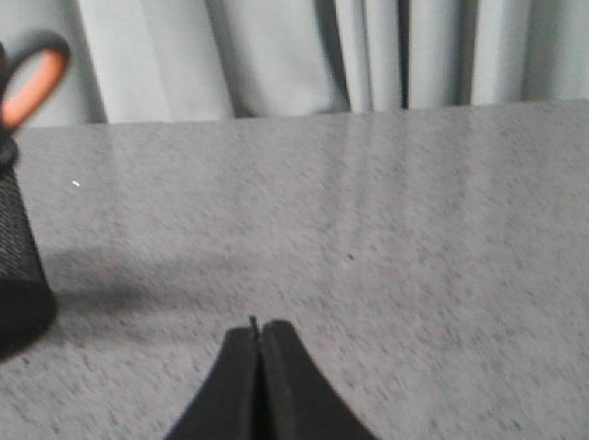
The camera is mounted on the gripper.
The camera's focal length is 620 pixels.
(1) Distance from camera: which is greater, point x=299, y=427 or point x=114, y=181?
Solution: Point x=114, y=181.
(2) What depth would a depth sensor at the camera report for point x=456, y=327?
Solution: 31.0 centimetres.
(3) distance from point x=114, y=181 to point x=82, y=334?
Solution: 19.2 centimetres.
